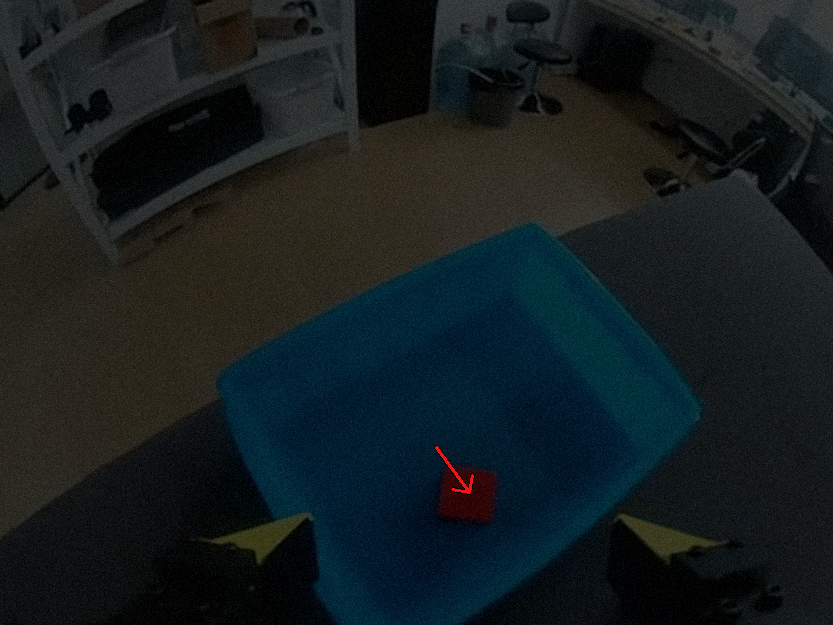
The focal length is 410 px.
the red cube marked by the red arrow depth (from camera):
9 in
